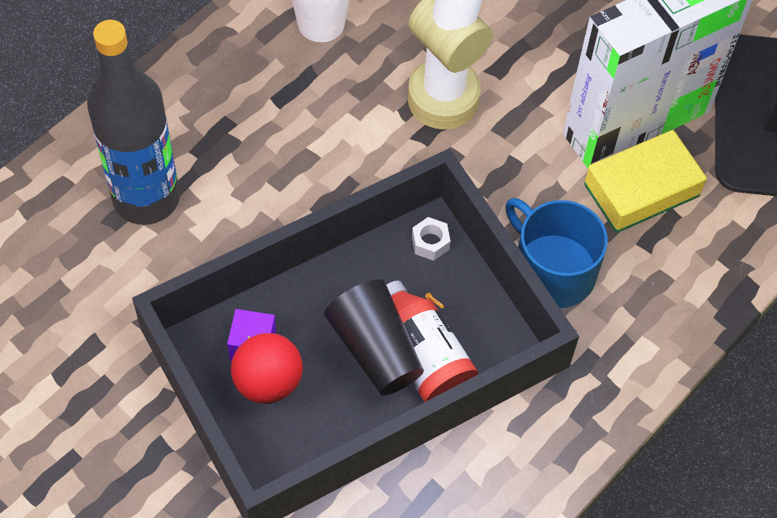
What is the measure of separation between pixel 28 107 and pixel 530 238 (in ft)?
4.101

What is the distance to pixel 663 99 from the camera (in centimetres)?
166.9

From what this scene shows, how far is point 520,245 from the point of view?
1601mm

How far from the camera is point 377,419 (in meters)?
1.565

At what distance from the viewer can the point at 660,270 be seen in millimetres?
1662

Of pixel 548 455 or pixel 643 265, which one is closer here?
pixel 548 455

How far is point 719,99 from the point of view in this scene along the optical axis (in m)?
1.761

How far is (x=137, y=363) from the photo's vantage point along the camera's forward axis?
159.1 centimetres

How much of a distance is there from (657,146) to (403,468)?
0.470 meters

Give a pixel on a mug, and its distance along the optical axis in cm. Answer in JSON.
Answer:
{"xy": [561, 246], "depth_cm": 166.8}

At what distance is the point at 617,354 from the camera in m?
1.612

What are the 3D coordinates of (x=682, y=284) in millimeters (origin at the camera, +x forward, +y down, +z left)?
(1654, 28, -324)

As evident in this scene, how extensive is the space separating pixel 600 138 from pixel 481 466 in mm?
392

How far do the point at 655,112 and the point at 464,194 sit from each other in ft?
0.804

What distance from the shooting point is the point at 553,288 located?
1.598 m

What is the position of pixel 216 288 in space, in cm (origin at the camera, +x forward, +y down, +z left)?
(159.4, 3.1, 18.2)

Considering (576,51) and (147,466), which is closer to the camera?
(147,466)

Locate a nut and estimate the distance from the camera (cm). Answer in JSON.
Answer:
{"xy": [434, 229], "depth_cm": 166.3}

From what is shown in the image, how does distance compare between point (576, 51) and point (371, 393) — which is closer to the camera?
point (371, 393)
